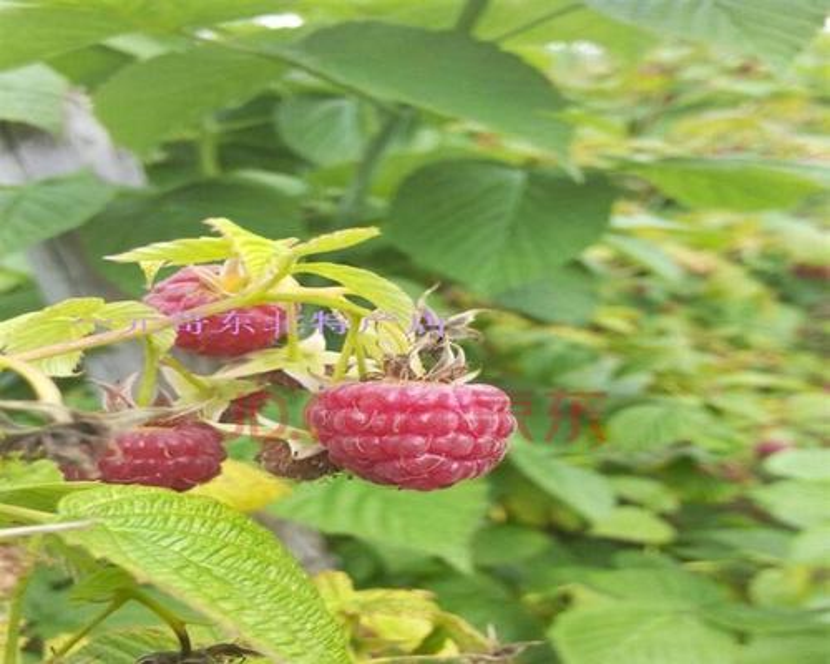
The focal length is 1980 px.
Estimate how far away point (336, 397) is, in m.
0.196
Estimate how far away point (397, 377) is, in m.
0.198
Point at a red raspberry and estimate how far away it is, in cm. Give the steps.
Location: (412, 430)
Edges: (309, 427), (510, 434)
Apparent size = √((510 - 309)² + (434 - 427)²) = 201 px
Real size ≈ 2.0 cm
Depth = focal length × real size / apparent size = 1980 × 2.0 / 201 = 19.7 cm
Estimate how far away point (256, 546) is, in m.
0.182
